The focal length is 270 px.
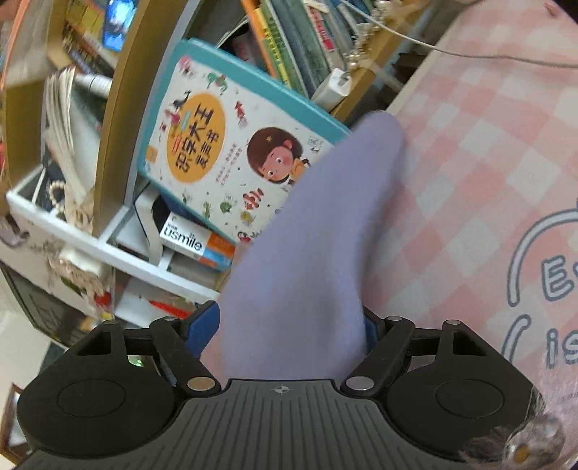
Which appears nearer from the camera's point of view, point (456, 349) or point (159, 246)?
point (456, 349)

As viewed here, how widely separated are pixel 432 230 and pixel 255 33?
319 millimetres

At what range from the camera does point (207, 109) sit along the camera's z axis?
31.9 cm

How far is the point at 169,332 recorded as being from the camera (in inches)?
3.15

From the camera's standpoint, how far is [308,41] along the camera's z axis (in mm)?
288

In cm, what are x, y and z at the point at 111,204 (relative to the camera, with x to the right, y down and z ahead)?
(-34.7, -7.5, 47.4)

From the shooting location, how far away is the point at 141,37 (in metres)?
0.240

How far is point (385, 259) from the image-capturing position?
0.588 feet

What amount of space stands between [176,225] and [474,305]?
471mm

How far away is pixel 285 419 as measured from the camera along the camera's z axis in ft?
0.151

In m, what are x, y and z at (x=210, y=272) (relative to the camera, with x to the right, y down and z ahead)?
(-0.151, 0.066, 0.572)

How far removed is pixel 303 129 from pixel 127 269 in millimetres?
435

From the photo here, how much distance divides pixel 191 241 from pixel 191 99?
0.254 metres

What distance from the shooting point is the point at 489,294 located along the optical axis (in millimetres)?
95

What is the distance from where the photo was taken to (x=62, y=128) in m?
0.272

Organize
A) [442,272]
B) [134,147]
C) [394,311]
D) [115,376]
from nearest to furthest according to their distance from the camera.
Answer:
[115,376]
[442,272]
[394,311]
[134,147]

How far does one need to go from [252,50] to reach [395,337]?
0.386 meters

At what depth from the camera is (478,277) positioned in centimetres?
10.4

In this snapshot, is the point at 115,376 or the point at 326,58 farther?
the point at 326,58

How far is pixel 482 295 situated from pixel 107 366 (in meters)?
0.147

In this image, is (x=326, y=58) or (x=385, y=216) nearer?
(x=385, y=216)

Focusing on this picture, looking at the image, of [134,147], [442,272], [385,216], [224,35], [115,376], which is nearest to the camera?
[115,376]

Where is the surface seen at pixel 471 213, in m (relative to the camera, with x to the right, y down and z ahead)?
(0.106, -0.016, 0.122)
